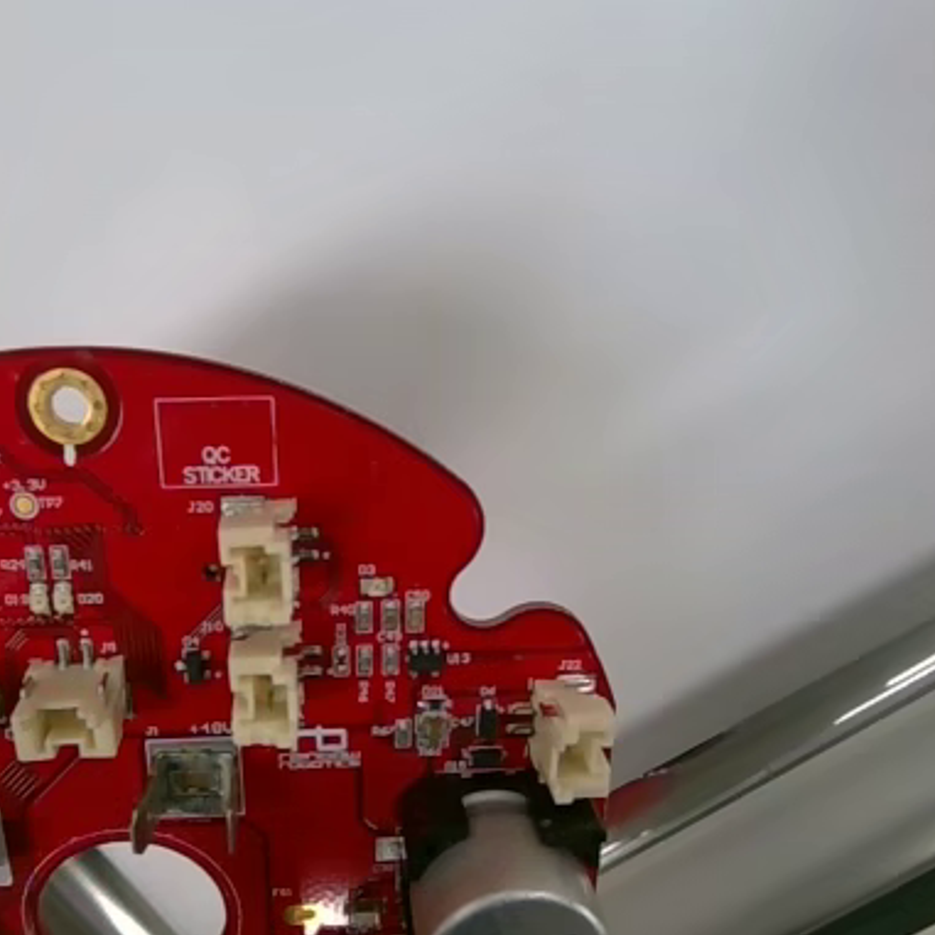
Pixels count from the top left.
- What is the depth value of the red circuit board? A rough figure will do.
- around 9 cm
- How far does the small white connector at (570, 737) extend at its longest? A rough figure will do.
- around 1 cm
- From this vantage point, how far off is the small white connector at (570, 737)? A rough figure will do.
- around 9 cm
